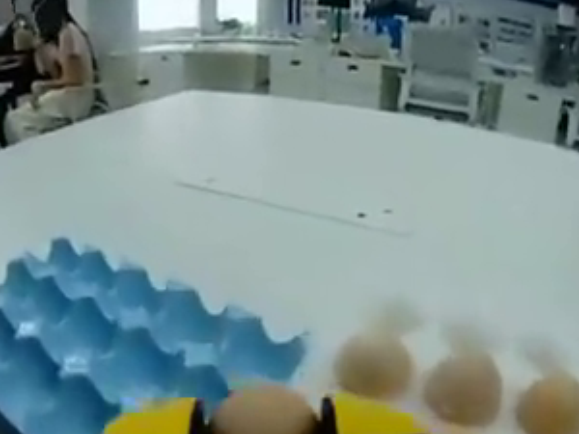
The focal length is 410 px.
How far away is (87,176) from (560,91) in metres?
2.627

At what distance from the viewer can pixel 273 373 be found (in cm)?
21.9

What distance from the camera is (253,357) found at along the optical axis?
22.7 cm

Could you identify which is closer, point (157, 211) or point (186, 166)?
point (157, 211)

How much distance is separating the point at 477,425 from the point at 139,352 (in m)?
0.186

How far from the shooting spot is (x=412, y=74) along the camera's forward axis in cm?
228.1

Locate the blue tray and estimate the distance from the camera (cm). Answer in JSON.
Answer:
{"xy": [114, 348], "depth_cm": 21.0}

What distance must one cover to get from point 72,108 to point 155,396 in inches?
86.21

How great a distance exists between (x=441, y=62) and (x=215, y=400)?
95.36 inches

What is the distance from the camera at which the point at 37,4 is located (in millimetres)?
1645

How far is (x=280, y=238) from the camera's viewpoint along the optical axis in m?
0.392

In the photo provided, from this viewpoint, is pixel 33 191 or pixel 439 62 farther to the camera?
pixel 439 62

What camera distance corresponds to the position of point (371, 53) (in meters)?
2.453

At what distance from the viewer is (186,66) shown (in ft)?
9.827

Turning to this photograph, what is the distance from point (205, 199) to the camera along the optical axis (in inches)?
18.24

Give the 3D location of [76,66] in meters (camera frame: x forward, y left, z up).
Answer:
(1.864, 1.145, 0.818)

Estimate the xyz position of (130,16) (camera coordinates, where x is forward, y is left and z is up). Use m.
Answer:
(3.890, 1.759, 2.262)

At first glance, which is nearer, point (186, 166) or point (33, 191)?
point (33, 191)
